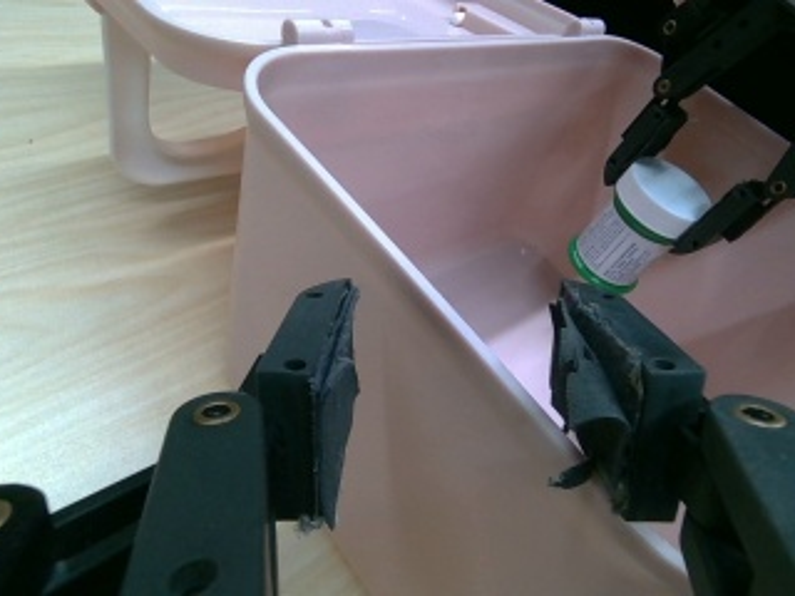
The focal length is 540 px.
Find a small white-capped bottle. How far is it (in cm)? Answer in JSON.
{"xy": [659, 204], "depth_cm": 22.4}
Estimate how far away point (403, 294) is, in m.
0.094
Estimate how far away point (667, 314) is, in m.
0.282
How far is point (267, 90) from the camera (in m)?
0.148
